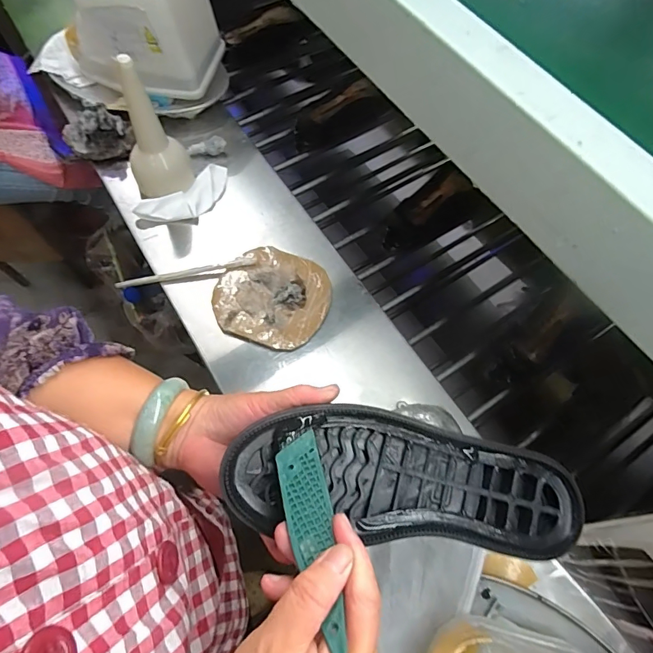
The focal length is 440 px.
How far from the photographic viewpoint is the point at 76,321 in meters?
0.334

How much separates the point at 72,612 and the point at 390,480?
0.199 m

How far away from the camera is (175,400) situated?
0.331 metres

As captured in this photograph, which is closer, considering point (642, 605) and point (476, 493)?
point (476, 493)

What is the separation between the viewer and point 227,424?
319 mm

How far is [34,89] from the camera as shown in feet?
3.318

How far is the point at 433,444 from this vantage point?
0.318 meters

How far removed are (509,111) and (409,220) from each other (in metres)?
0.367

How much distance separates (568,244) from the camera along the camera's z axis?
316mm

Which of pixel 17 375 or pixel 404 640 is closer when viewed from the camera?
pixel 17 375

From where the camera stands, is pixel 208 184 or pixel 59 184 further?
pixel 59 184

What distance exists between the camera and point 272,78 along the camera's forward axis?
0.860m

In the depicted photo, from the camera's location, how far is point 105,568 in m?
0.218

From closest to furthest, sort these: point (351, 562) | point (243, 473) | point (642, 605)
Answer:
point (351, 562)
point (243, 473)
point (642, 605)

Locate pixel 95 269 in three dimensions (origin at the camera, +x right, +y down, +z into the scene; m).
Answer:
(-0.556, -0.137, 1.047)

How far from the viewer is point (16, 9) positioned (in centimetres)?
127.3

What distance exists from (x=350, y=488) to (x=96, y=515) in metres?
0.158

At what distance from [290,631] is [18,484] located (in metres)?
0.142

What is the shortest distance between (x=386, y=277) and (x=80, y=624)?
2.639 feet

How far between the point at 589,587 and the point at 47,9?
6.010 feet

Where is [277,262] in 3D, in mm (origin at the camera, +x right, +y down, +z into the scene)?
(-70, -92, 625)

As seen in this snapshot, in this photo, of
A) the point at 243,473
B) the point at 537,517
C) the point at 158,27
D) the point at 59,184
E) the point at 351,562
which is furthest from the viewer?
the point at 59,184

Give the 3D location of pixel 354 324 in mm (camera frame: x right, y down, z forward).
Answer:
(40, -3, 620)
